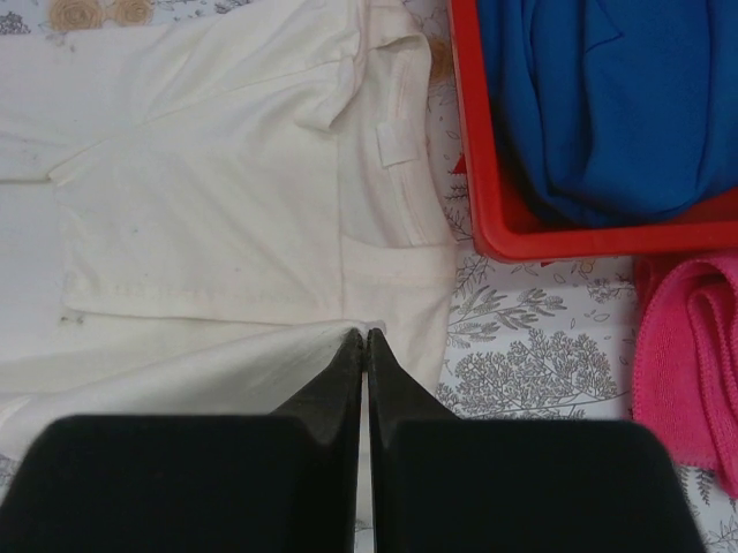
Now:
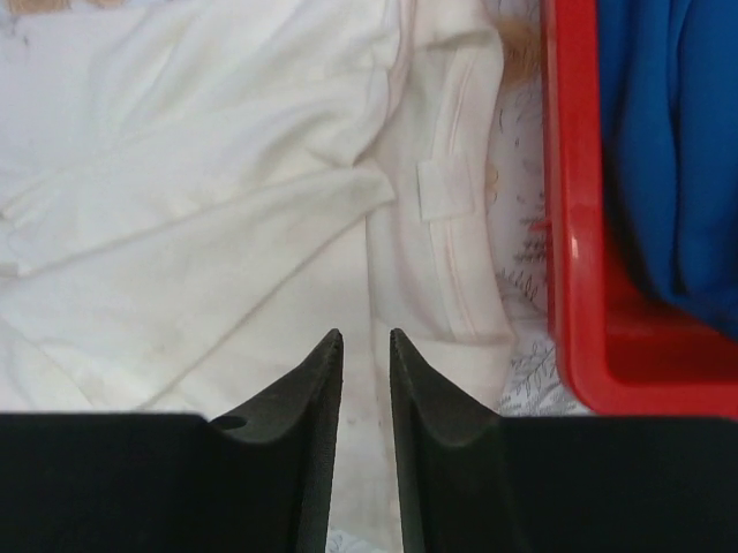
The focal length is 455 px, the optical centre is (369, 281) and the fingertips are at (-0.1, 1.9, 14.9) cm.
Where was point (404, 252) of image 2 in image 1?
[371, 190]
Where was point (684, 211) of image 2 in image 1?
[546, 138]
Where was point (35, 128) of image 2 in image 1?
[78, 110]
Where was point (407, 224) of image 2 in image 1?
[372, 170]
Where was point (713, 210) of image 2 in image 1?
[562, 134]
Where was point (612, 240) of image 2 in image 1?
[509, 172]
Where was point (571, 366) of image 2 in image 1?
[483, 230]
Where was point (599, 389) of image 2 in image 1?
[504, 241]
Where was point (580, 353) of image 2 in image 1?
[488, 219]
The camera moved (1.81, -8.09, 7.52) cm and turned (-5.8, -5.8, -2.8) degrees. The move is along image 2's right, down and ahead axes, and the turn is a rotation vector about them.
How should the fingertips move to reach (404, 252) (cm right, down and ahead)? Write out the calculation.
Same point in image 1: (371, 190)
Lens distortion: small
With the camera's turn undone = (371, 190) rotated by (5.8, 5.8, 2.8) degrees = (424, 142)
Shift in y = 142 - 252 = -110 px
Pixels from centre = 142 - 281 = -139 px
Depth = (focal length · move down - pixels from centre · move ahead) / shift = (455 · (-8.09) - (-139) · 7.52) / (-110) = (-3680.95 - (-1045.28)) / (-110) = -2635.67 / (-110) = 24.0 cm
Right of the camera = (x - centre x) · depth / focal length = (404 - 369) · 24.0 / 455 = 1.8 cm
Down from the camera = (y - centre y) · depth / focal length = (252 - 281) · 24.0 / 455 = -1.5 cm
Offset = (right, down, depth) - fingertips = (1.8, -1.5, 24.0) - (-0.1, 1.9, 14.9) = (1.9, -3.4, 9.1) cm
Between the fingers? no
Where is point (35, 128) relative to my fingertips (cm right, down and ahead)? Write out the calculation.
Same point in image 1: (78, 110)
Lens distortion: small
With the camera's turn undone = (78, 110) rotated by (5.8, 5.8, 2.8) degrees = (138, 54)
Shift in x = 138 - 35 = 103 px
Pixels from centre = 138 - 369 = -231 px
Depth = (focal length · move right - pixels from centre · move ahead) / shift = (455 · 1.81 - (-231) · 7.52) / 103 = (823.55 - (-1737.12)) / 103 = 2560.67 / 103 = 24.9 cm
Right of the camera ≈ -18.6 cm
Down from the camera ≈ -8.5 cm
Offset = (right, down, depth) - fingertips = (-18.6, -8.5, 24.9) - (-0.1, 1.9, 14.9) = (-18.5, -10.4, 10.0) cm
Between the fingers? no
